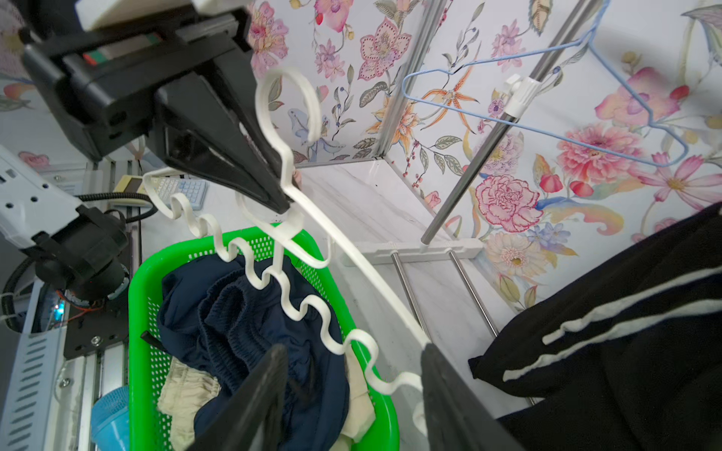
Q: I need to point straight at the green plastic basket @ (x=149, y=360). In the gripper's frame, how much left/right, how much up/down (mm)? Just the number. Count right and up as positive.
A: [-237, -182]
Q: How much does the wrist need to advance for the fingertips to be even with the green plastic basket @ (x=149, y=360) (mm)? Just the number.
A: 126
